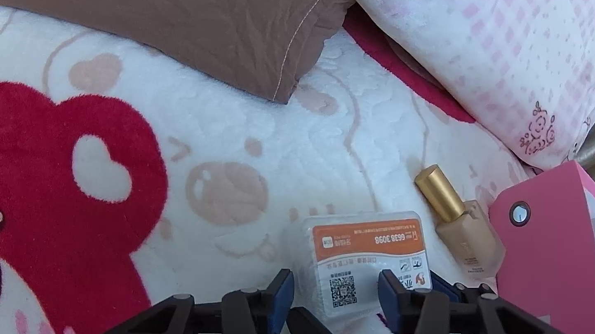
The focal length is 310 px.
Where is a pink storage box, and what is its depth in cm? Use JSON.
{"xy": [565, 257], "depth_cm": 21.3}
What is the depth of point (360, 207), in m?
0.209
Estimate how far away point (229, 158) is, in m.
0.169
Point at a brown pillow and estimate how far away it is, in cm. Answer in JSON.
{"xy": [186, 14], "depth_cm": 14.1}
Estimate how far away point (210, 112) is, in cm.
16.9
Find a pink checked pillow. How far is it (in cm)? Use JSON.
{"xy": [495, 34], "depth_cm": 22.2}
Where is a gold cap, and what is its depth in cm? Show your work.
Location: (440, 193)
Endpoints: (428, 202), (452, 186)
Apparent size = sqrt((452 - 428)**2 + (202 - 186)**2) = 29 px
Physical size ~ 2.4 cm
Distance from the camera = focal length * physical size / apparent size = 310 * 2.4 / 29 = 25.7 cm
